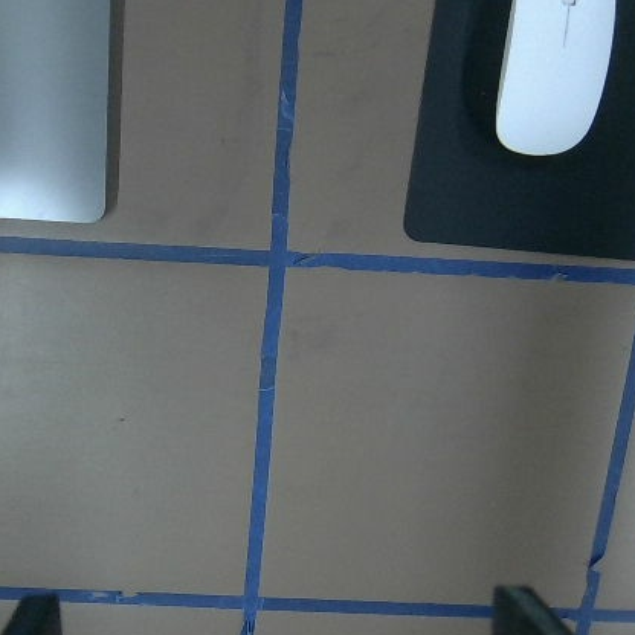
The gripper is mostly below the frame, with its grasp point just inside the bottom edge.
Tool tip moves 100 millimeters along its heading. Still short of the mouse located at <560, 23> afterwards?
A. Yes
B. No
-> A
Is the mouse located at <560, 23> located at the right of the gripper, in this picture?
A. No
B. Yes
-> B
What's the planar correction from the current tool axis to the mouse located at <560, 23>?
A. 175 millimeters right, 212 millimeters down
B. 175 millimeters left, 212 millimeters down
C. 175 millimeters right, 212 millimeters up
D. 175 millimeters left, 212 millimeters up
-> C
